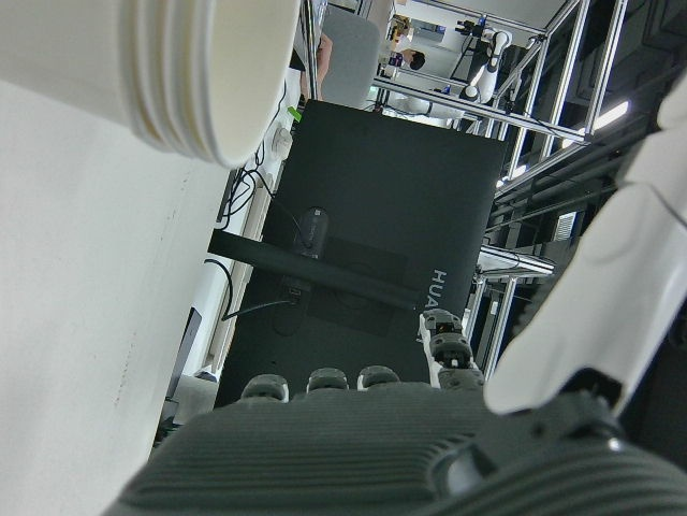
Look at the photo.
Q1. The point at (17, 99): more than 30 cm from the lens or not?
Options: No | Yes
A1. No

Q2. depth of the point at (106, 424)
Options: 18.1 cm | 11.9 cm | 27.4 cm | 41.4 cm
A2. 41.4 cm

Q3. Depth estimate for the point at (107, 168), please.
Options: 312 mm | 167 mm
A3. 312 mm

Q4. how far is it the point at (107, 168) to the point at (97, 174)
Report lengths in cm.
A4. 1.2 cm

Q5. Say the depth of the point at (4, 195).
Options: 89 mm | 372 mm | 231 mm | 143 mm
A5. 231 mm

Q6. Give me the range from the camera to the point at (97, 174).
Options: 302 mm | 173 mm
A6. 302 mm

